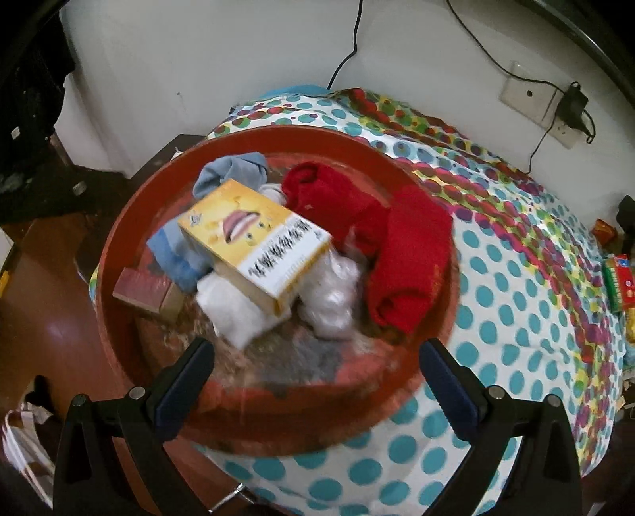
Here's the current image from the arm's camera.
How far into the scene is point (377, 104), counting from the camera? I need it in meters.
About 0.340 m

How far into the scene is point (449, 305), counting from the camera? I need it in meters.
About 0.159 m

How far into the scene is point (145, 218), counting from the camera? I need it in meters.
About 0.222 m

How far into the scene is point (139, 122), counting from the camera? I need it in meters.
About 0.608 m

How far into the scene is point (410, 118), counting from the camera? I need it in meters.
About 0.343 m

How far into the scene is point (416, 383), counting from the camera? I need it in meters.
About 0.132 m

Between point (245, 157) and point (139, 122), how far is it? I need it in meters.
About 0.847 m

